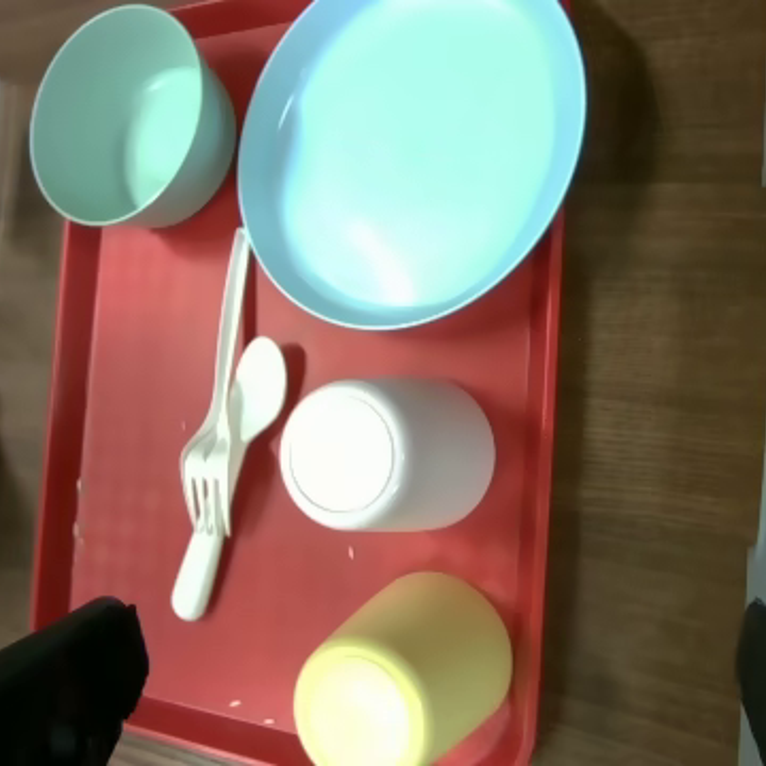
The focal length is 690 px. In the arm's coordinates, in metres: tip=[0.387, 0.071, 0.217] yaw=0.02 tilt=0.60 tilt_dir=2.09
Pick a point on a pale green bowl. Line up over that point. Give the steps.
Pale green bowl: at (132, 118)
Spot straight below the gripper: (600, 506)
Gap right in the picture ≈ -0.271 m
Gap up in the picture ≈ 0.221 m
Picture right, in the arm's axes = (cos(yaw), sin(yaw)) = (cos(0.02), sin(0.02)) = (1.000, 0.020)
Picture up, in the arm's axes = (-sin(yaw), cos(yaw)) = (-0.020, 1.000)
Move = gap right × picture right + gap up × picture up = -0.271 × (1.000, 0.020) + 0.221 × (-0.020, 1.000) = (-0.275, 0.216) m
Goal = tip + move = (0.387, 0.071) + (-0.275, 0.216) = (0.112, 0.287) m
Distance to move = √((-0.275)² + 0.216²) = 0.350 m
Already lined up (within 0.02 m)? 0.350 ≥ 0.02, so no
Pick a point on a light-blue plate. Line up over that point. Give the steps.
Light-blue plate: at (411, 139)
Spot straight below the gripper: (600, 506)
Gap right in the picture ≈ -0.089 m
Gap up in the picture ≈ 0.180 m
Picture right, in the arm's axes = (cos(yaw), sin(yaw)) = (cos(0.02), sin(0.02)) = (1.000, 0.020)
Picture up, in the arm's axes = (-sin(yaw), cos(yaw)) = (-0.020, 1.000)
Move = gap right × picture right + gap up × picture up = -0.089 × (1.000, 0.020) + 0.180 × (-0.020, 1.000) = (-0.093, 0.178) m
Goal = tip + move = (0.387, 0.071) + (-0.093, 0.178) = (0.294, 0.249) m
Distance to move = √((-0.093)² + 0.178²) = 0.201 m
Already lined up (within 0.02 m)? 0.201 ≥ 0.02, so no
